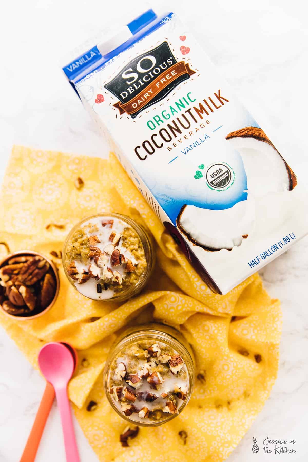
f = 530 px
**How far should the jaws open to grab the glass mason jar at (145, 386)?
A: 139 mm B: 76 mm**
B

